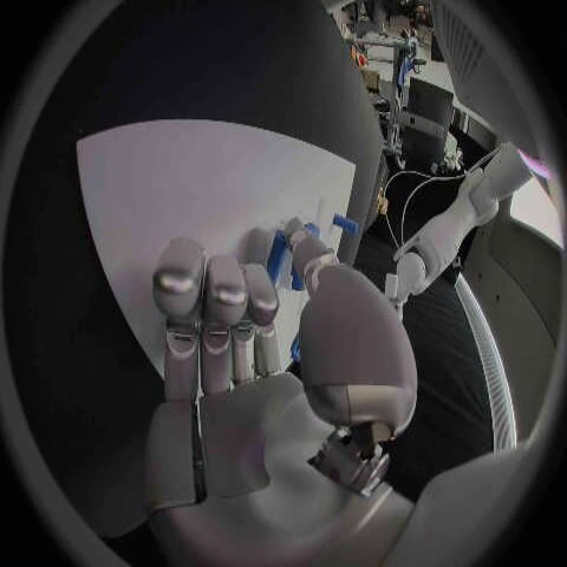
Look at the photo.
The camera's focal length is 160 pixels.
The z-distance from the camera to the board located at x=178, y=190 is 8 centimeters.
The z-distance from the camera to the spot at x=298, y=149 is 14 centimeters.
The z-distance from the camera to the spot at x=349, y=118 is 20 centimeters.
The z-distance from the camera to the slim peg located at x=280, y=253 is 14 centimeters.
